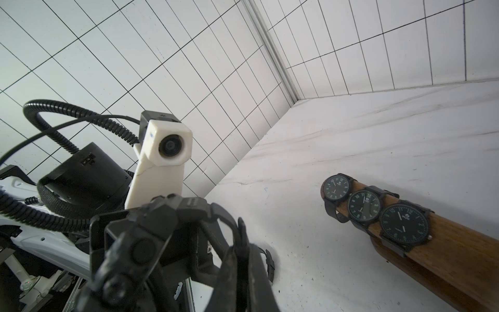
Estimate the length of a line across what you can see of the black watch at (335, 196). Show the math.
Actual size: about 3.8 cm
Opposite edges: (321, 195), (347, 198)
Size in pixels = sqrt((347 - 321)^2 + (198 - 195)^2) = 26 px
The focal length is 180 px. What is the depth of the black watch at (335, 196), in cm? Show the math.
Depth = focal length * actual size / size in pixels = 180 * 3.8 / 26 = 26.3 cm
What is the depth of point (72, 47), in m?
0.506
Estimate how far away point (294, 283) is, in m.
0.301
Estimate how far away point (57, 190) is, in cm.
17.3
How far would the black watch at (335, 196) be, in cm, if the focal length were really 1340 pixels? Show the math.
Depth = focal length * actual size / size in pixels = 1340 * 3.8 / 26 = 195.8 cm
